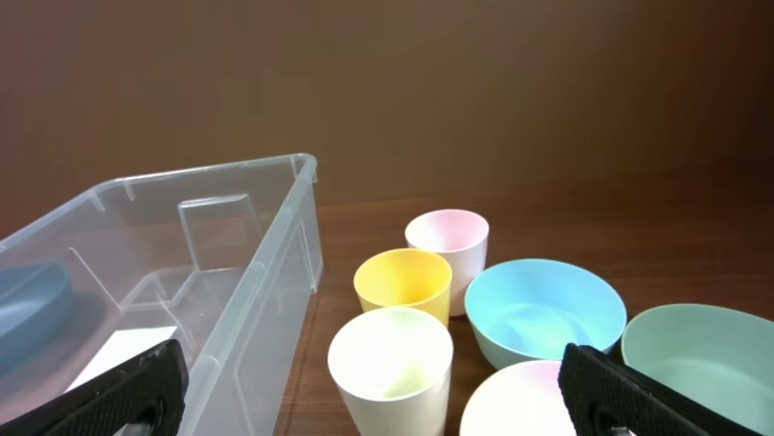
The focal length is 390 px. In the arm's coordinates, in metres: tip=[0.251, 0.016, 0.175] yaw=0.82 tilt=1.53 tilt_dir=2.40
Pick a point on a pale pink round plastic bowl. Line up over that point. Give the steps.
Pale pink round plastic bowl: at (514, 406)
Where the gripper would land: below the picture
Error right in the picture ~ 0.064 m
Error up in the picture ~ 0.105 m
Picture right, in the arm's axes = (cos(yaw), sin(yaw)) = (cos(0.82), sin(0.82)) = (0.682, 0.731)
Picture up, in the arm's axes = (-sin(yaw), cos(yaw)) = (-0.731, 0.682)
Move = error right * picture right + error up * picture up = 0.064 * (0.682, 0.731) + 0.105 * (-0.731, 0.682) = (-0.033, 0.118) m
Target = tip + move = (0.251, 0.016) + (-0.033, 0.118) = (0.218, 0.134) m
Length of the move = sqrt((-0.033)**2 + 0.118**2) = 0.123 m
Lined up before the move (within 0.02 m)? 0.123 >= 0.02, so no
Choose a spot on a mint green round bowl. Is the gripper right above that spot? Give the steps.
Mint green round bowl: at (697, 345)
Where the gripper would land: below the picture
Error right in the picture ~ 0.210 m
Error up in the picture ~ 0.148 m
Picture right, in the arm's axes = (cos(yaw), sin(yaw)) = (cos(0.82), sin(0.82)) = (0.682, 0.731)
Picture up, in the arm's axes = (-sin(yaw), cos(yaw)) = (-0.731, 0.682)
Move = error right * picture right + error up * picture up = 0.210 * (0.682, 0.731) + 0.148 * (-0.731, 0.682) = (0.035, 0.254) m
Target = tip + move = (0.251, 0.016) + (0.035, 0.254) = (0.286, 0.270) m
Length of the move = sqrt(0.035**2 + 0.254**2) = 0.256 m
Lined up (within 0.02 m)? 0.256 >= 0.02, so no
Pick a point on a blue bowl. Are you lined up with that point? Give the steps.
Blue bowl: at (541, 304)
Where the gripper would land: below the picture
Error right in the picture ~ 0.120 m
Error up in the picture ~ 0.219 m
Picture right, in the arm's axes = (cos(yaw), sin(yaw)) = (cos(0.82), sin(0.82)) = (0.682, 0.731)
Picture up, in the arm's axes = (-sin(yaw), cos(yaw)) = (-0.731, 0.682)
Move = error right * picture right + error up * picture up = 0.120 * (0.682, 0.731) + 0.219 * (-0.731, 0.682) = (-0.078, 0.237) m
Target = tip + move = (0.251, 0.016) + (-0.078, 0.237) = (0.173, 0.253) m
Length of the move = sqrt((-0.078)**2 + 0.237**2) = 0.250 m
Lined up (within 0.02 m)? 0.250 >= 0.02, so no
